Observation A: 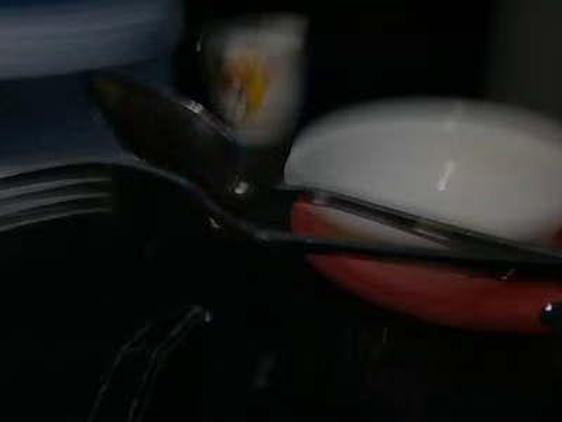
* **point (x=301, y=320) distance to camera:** 27.1 cm
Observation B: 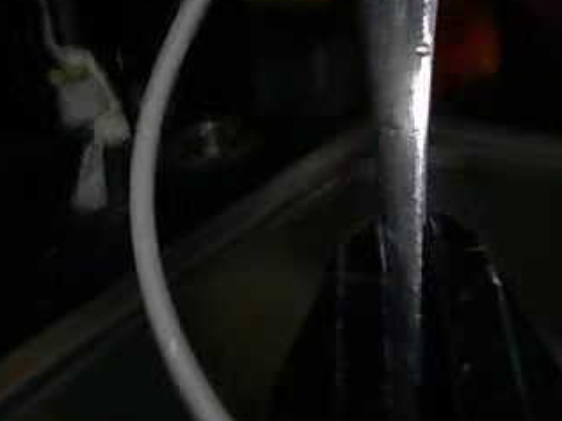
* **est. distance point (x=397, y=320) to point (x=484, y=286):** 1.1 cm
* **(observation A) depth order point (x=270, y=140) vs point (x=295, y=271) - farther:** point (x=270, y=140)
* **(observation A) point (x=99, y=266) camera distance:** 31.4 cm
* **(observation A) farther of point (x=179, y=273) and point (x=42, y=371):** point (x=179, y=273)
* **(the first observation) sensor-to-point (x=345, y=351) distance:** 25.2 cm
